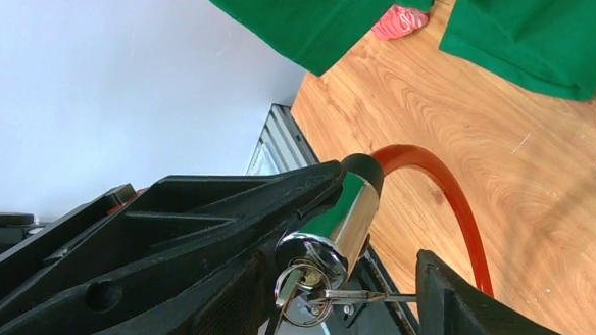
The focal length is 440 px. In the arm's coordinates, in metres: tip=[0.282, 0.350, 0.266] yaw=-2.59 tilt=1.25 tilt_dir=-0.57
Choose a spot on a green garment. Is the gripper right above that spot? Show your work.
Green garment: at (536, 25)
Spot straight below the gripper: (341, 259)
Offset right in the picture: about -0.025 m (measured parallel to the ground, though from here the point appears right of the landing spot)
Offset up in the picture: about 0.165 m
Picture right, in the arm's axes = (cos(yaw), sin(yaw)) = (cos(-2.59), sin(-2.59)) = (-0.852, -0.524)
Picture up, in the arm's axes = (-sin(yaw), cos(yaw)) = (0.524, -0.852)
Move = offset right * picture right + offset up * picture up = -0.025 * (-0.852, -0.524) + 0.165 * (0.524, -0.852) = (0.108, -0.127) m
Target = tip + move = (0.282, 0.350) + (0.108, -0.127) = (0.390, 0.223) m
Distance to move = sqrt(0.108^2 + (-0.127)^2) = 0.167 m
Lined up (within 0.02 m)? 0.167 >= 0.02, so no
